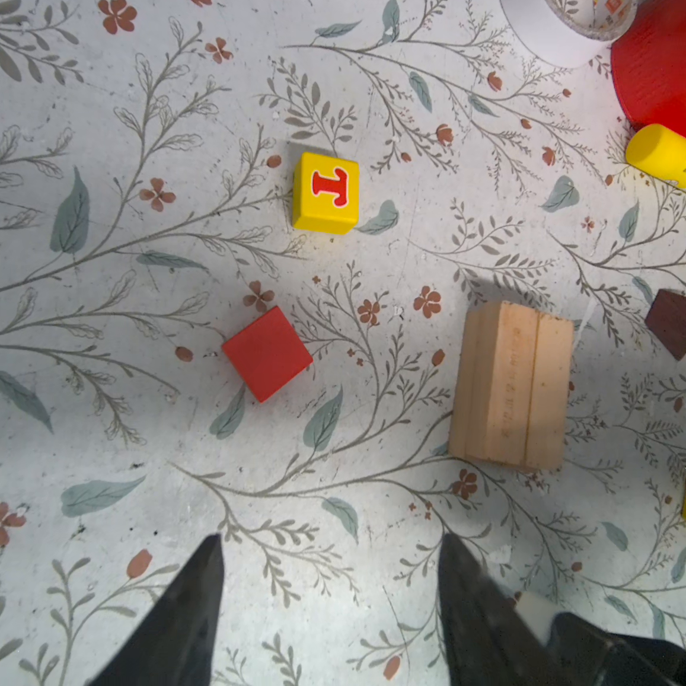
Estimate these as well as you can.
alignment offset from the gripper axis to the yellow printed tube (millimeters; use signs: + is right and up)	[+224, +66]
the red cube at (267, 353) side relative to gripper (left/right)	left
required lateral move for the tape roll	right
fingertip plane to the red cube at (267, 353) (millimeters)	95
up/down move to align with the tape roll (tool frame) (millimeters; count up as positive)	+132
